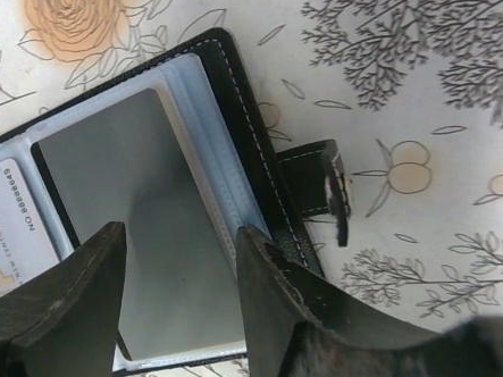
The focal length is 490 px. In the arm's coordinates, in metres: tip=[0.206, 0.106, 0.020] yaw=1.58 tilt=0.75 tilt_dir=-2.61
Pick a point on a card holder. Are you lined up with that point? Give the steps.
Card holder: at (149, 155)
Where the gripper would land if it went straight down: (193, 225)
Offset right in the image ~ -0.015 m
Offset up in the image ~ 0.022 m
Image right, in the arm's axes = (cos(yaw), sin(yaw)) = (cos(1.58), sin(1.58)) = (-0.009, 1.000)
Image up, in the arm's axes = (-sin(yaw), cos(yaw)) = (-1.000, -0.009)
Move = offset right * image right + offset up * image up = -0.015 * (-0.009, 1.000) + 0.022 * (-1.000, -0.009) = (-0.022, -0.015) m
Goal = tip + move = (0.206, 0.106) + (-0.022, -0.015) = (0.184, 0.091) m
Length of the move = sqrt((-0.022)**2 + (-0.015)**2) = 0.027 m
Lined up (within 0.02 m)? 0.027 >= 0.02, so no
